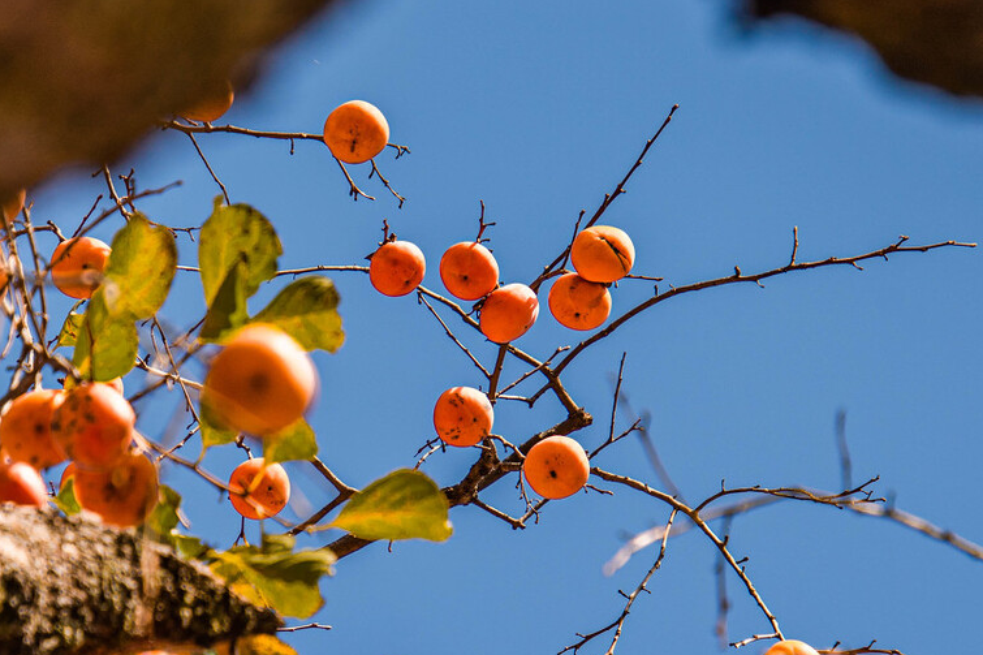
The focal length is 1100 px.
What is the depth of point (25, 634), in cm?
62.8
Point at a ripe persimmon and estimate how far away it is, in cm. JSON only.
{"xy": [259, 380], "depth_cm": 59.8}
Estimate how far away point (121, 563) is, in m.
0.671
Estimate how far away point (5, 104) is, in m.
0.380
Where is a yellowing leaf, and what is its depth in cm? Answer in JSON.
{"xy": [397, 508], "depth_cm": 73.5}
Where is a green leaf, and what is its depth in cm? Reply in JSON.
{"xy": [233, 263], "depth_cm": 71.0}
